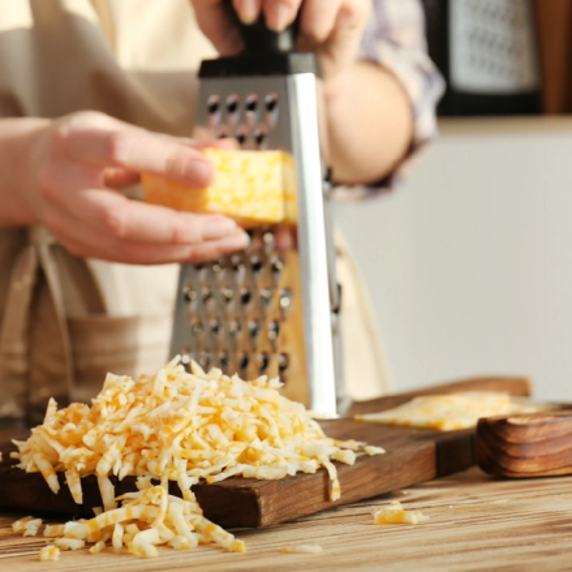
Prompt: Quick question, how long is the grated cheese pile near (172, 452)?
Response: approx. 7.2 inches

